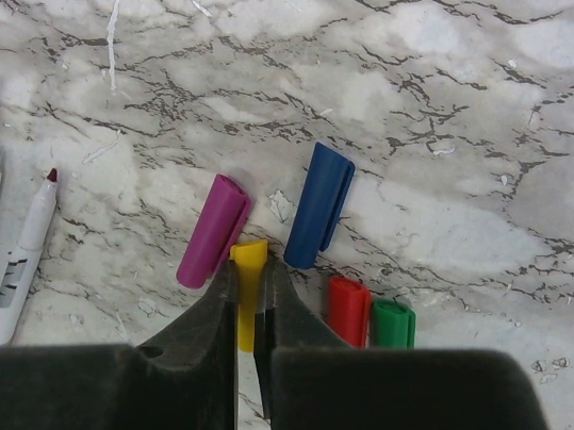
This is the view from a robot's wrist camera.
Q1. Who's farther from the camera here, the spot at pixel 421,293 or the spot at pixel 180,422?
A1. Ranking the spot at pixel 421,293 and the spot at pixel 180,422 by depth, the farther comes out as the spot at pixel 421,293.

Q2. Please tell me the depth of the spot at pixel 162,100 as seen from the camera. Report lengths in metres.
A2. Seen from the camera, the spot at pixel 162,100 lies at a depth of 0.143 metres.

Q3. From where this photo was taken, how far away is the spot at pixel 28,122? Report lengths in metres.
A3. The spot at pixel 28,122 has a depth from the camera of 0.151 metres.

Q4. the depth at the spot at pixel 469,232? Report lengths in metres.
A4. The range from the camera to the spot at pixel 469,232 is 0.141 metres.

